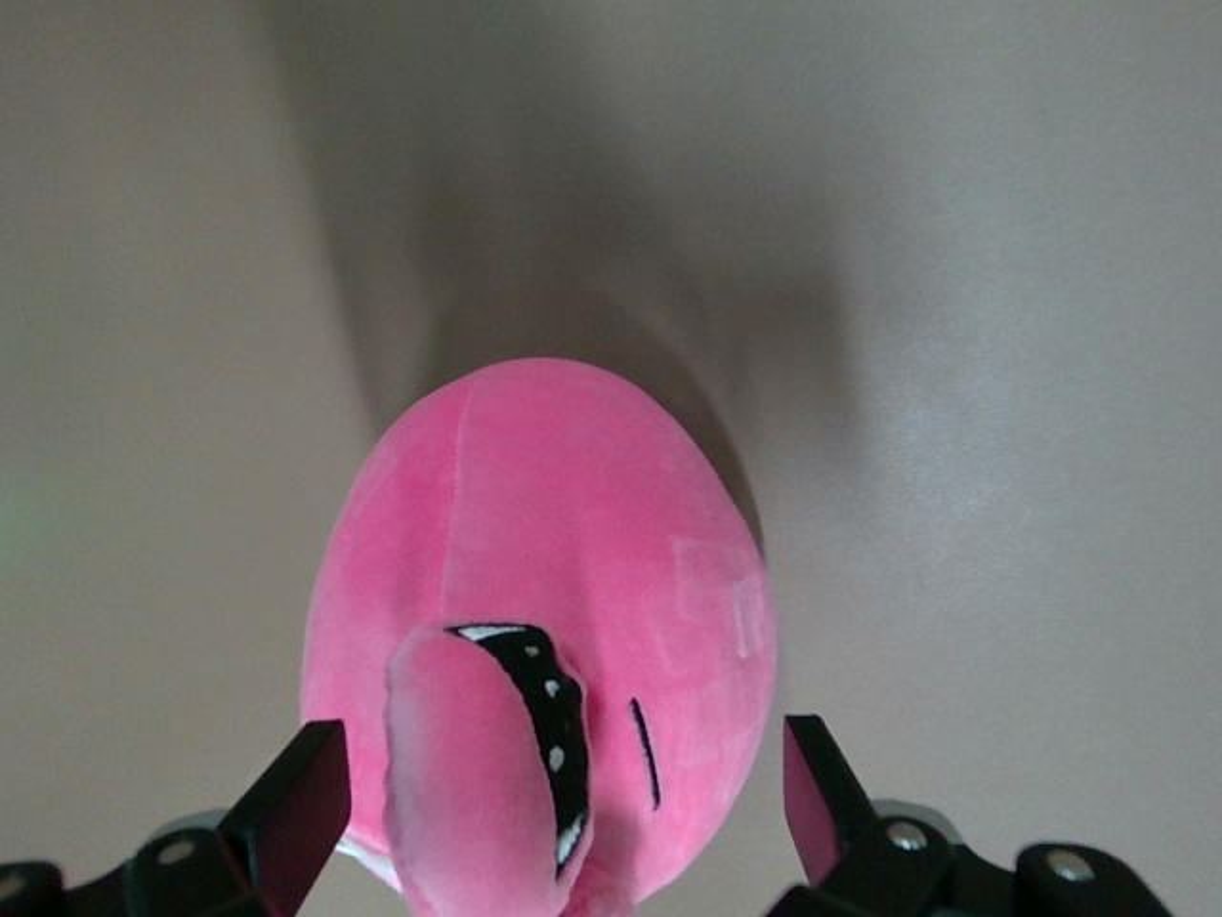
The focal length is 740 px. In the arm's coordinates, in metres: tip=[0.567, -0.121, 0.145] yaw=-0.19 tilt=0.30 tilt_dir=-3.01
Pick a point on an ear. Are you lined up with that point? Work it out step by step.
Ear: at (468, 765)
Going straight down, the gripper lands at: (566, 730)
Offset right in the picture ≈ -0.006 m
Offset up in the picture ≈ 0.013 m, ignoring height (the point only appears below the landing spot because of the viewpoint)
Picture right, in the arm's axes = (cos(yaw), sin(yaw)) = (cos(-0.19), sin(-0.19)) = (0.982, -0.189)
Picture up, in the arm's axes = (-sin(yaw), cos(yaw)) = (0.189, 0.982)
Move = offset right × picture right + offset up × picture up = -0.006 × (0.982, -0.189) + 0.013 × (0.189, 0.982) = (-0.003, 0.014) m
New position = tip + move = (0.567, -0.121) + (-0.003, 0.014) = (0.564, -0.107) m
Distance to move = √((-0.003)² + 0.014²) = 0.014 m
Lined up (within 0.02 m)? 0.014 < 0.02, so yes
